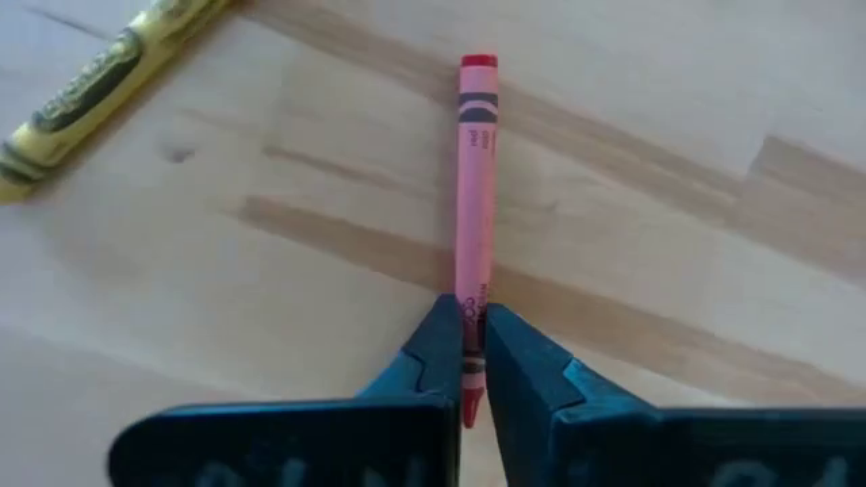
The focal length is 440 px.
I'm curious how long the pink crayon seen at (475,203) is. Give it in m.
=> My estimate is 0.09 metres.
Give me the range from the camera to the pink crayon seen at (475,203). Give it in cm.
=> Roughly 10 centimetres from the viewpoint.
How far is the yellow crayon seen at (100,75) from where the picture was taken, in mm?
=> 90 millimetres.
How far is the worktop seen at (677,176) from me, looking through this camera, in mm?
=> Somewhere near 114 millimetres.
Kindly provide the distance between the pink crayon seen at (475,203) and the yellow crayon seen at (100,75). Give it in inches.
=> 3 inches or so.
